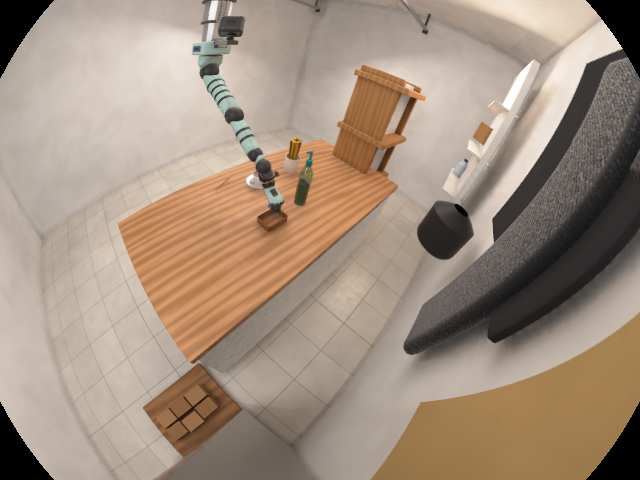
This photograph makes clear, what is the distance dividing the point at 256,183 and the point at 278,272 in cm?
63.7

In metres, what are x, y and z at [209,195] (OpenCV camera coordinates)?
(-0.654, -0.263, 1.146)

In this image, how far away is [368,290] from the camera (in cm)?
190.2

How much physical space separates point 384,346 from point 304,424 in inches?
30.78

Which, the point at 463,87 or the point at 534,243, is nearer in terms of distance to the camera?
the point at 534,243

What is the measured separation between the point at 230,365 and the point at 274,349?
338mm

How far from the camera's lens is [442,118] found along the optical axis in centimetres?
220.5

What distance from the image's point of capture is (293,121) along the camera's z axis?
3746 mm

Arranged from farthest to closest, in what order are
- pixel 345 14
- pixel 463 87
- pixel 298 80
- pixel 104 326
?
pixel 298 80
pixel 345 14
pixel 463 87
pixel 104 326

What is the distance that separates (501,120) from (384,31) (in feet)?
7.35

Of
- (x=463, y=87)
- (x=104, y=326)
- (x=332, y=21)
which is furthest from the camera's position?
(x=332, y=21)

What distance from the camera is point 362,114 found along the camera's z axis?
4.760 feet

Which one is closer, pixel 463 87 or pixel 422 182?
pixel 463 87

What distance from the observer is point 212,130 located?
8.631ft

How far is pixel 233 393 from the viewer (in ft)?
3.58

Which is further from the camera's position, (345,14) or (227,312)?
(345,14)

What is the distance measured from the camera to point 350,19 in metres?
2.00

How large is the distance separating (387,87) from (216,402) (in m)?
2.38

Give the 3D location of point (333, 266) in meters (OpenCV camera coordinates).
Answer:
(0.112, 0.220, 1.781)

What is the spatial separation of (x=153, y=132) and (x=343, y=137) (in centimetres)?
233.3

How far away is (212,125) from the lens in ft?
8.43

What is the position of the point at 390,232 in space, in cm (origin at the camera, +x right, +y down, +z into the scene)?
(85.1, -9.1, 251.4)

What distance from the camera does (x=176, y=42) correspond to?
1.28 meters
